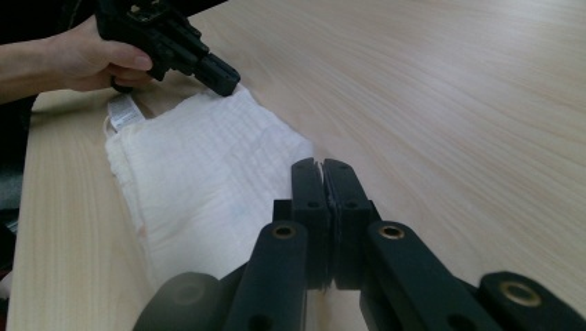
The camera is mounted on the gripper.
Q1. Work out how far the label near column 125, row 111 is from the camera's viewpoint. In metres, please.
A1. about 0.331 m

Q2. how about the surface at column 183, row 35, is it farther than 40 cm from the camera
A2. nope

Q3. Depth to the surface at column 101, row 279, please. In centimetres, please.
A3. about 19.6 cm

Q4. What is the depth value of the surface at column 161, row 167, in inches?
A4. about 10.2 in

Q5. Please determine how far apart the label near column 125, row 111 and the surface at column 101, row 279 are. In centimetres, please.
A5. about 20.1 cm

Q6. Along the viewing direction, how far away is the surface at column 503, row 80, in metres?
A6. about 0.252 m

